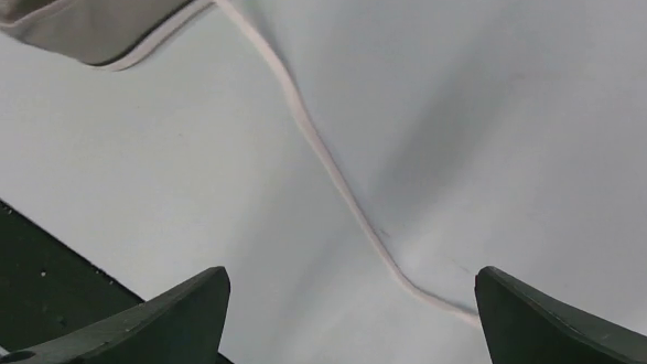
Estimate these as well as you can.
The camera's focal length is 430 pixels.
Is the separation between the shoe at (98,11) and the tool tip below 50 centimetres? yes
